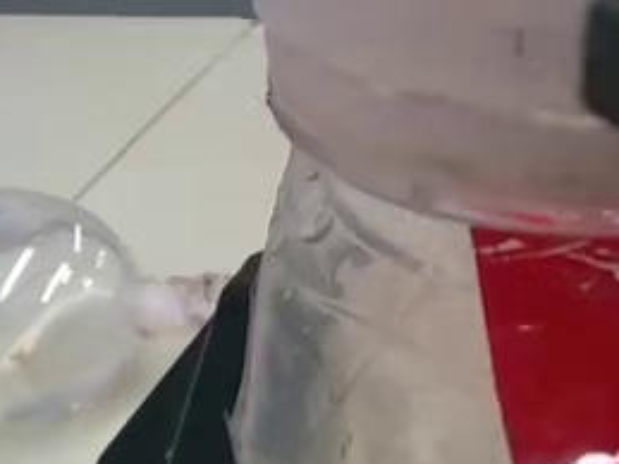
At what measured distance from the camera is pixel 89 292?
296 millimetres

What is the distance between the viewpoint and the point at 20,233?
11.80 inches

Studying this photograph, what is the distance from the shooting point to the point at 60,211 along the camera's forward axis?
0.308 m

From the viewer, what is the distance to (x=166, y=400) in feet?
0.230

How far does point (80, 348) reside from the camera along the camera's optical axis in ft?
0.984

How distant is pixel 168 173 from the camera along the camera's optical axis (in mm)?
453

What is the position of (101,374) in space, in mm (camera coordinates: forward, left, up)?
(305, 63, -44)

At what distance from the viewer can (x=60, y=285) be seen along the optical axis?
0.967 ft

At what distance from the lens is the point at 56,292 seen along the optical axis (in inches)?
11.60

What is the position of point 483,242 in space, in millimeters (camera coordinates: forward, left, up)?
(58, -11, -1)

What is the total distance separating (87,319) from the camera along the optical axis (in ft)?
0.974

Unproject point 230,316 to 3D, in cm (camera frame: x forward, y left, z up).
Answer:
(7.3, 0.6, -0.6)
